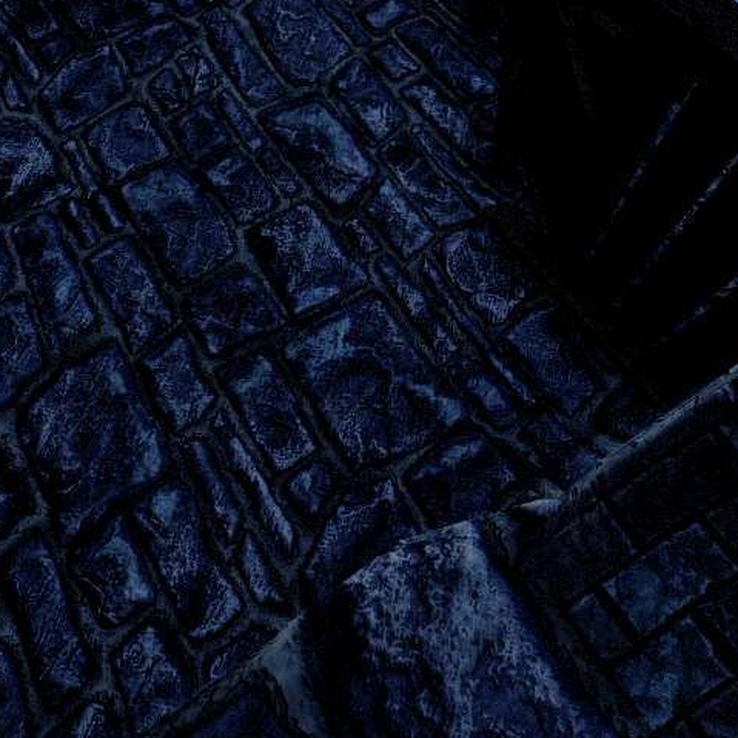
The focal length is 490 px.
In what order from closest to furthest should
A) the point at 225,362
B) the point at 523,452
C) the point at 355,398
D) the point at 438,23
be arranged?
the point at 523,452 < the point at 355,398 < the point at 225,362 < the point at 438,23

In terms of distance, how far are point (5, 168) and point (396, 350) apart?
3.72 meters

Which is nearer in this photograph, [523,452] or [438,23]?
[523,452]

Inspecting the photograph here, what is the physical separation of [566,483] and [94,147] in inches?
176

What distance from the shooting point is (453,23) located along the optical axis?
159 inches

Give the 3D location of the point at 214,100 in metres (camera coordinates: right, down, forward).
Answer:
(-1.30, -2.30, 4.19)

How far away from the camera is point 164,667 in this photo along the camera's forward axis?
3042 mm

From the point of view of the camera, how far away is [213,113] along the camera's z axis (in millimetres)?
4153

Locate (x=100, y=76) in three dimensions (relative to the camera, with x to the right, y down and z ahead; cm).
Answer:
(-238, -264, 446)

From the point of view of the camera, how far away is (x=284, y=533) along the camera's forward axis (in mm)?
3127

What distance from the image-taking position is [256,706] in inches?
56.5

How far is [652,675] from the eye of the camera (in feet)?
4.15

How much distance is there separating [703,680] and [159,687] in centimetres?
286

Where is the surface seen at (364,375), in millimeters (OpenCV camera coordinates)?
(-18, 30, 3317)

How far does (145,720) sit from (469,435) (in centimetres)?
237

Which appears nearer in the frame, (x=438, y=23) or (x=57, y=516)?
(x=57, y=516)

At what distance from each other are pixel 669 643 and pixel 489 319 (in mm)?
2271

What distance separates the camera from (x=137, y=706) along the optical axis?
301cm

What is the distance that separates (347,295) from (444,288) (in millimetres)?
689

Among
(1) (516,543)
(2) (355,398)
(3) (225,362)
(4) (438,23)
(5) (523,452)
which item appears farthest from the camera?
(4) (438,23)

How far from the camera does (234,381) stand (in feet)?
11.3

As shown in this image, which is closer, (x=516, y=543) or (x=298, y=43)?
(x=516, y=543)

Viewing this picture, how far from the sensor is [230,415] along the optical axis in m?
3.39
